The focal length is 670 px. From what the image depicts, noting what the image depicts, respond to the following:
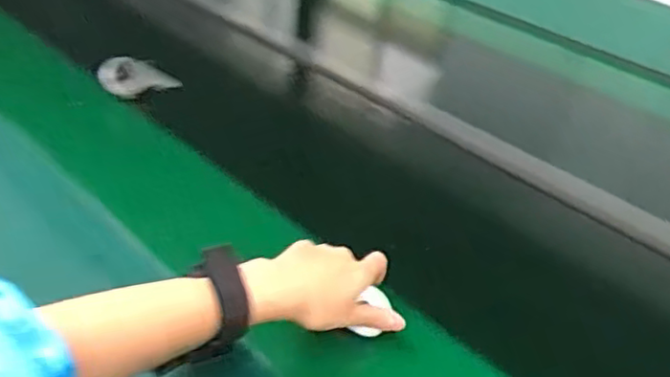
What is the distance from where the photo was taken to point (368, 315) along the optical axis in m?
0.511

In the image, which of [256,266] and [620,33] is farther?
[620,33]

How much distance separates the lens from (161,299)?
41.2 centimetres

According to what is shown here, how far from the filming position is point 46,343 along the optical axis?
1.092 feet

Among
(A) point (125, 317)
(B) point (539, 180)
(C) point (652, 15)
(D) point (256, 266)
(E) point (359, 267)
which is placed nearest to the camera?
(A) point (125, 317)

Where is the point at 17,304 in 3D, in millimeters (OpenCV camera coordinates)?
(-166, 61, 349)

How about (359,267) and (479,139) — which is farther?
(479,139)

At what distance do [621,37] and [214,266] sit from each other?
5.667 ft

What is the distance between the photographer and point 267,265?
471mm

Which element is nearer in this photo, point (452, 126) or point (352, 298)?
point (352, 298)

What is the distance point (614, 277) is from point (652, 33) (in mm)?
854

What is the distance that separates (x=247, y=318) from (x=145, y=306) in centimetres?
6.4

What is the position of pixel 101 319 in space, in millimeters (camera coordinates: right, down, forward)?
(-135, 76, 389)

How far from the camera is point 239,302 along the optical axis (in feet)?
1.392

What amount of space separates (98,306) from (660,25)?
1805 millimetres

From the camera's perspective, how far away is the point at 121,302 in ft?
1.313

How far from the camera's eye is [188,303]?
0.413 metres

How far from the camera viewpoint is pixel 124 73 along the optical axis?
84.3cm

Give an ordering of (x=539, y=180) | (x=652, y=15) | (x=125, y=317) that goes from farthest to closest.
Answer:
(x=652, y=15) → (x=539, y=180) → (x=125, y=317)

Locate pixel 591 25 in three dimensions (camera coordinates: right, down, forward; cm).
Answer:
(72.2, -46.0, 188.6)

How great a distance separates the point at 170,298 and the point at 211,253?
1.53 inches

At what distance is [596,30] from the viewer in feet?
6.161
